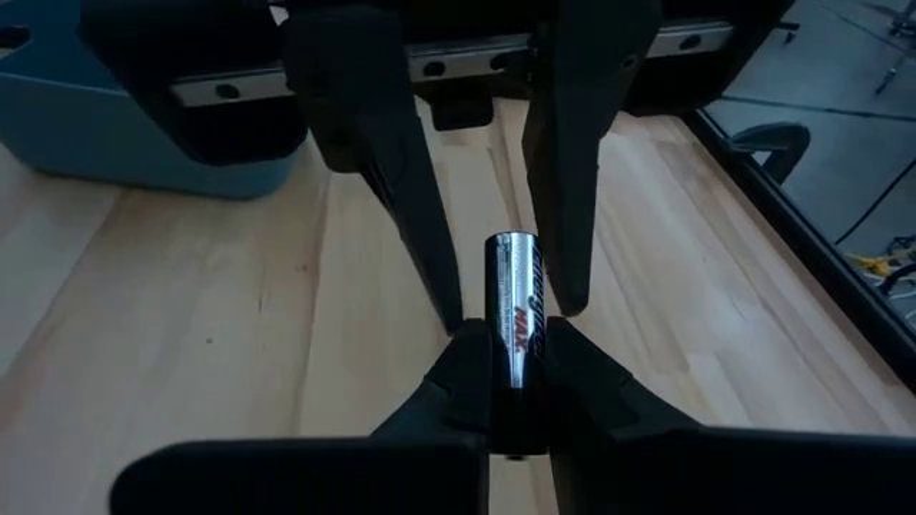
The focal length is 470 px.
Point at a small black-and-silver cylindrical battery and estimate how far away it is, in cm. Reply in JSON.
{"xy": [517, 321], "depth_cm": 10.3}
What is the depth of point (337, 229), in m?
0.324
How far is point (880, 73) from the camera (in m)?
3.482
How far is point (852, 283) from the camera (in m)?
0.350
